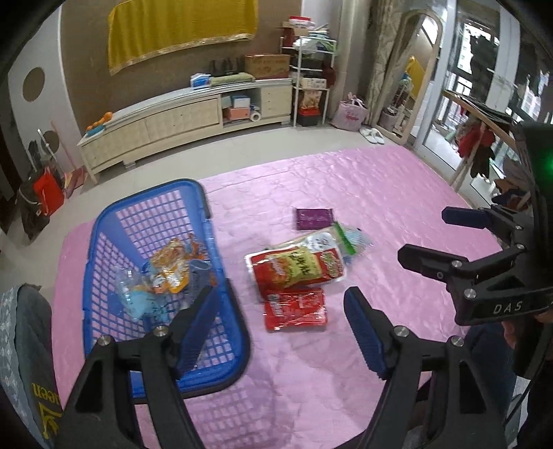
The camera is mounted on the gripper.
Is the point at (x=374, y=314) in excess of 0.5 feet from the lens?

nope

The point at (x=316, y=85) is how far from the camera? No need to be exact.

4 feet

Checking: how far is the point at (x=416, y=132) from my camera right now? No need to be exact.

5 feet

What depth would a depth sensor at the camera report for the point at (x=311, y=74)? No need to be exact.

4 feet

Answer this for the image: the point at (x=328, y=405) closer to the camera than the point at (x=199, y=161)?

yep

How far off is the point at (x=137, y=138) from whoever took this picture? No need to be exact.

4 feet

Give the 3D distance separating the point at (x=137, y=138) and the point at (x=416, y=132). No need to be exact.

7 feet

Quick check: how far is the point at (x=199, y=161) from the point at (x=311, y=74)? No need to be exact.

3 feet

